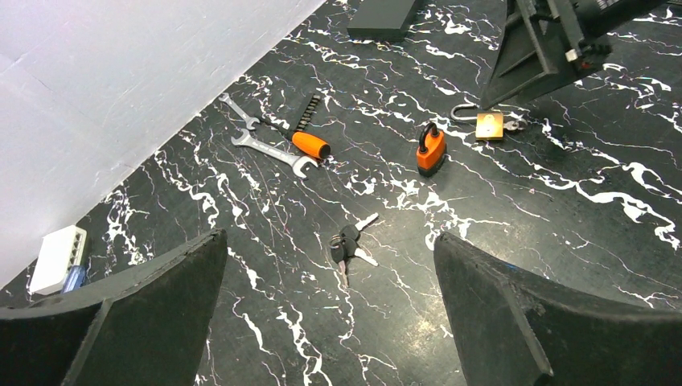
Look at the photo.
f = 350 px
Operator: Suppose the orange padlock near (432, 149) is dragged straight away from the silver wrench near (297, 161). Which way does it move in the camera's view, right or left?
(a) left
(b) right
Robot: (b) right
Operator: Cutting a strip off one side of this photo to lose the orange padlock near (432, 149) but keep the silver wrench near (297, 161), which side should I cut, left or right?
(a) left
(b) right
Robot: (b) right
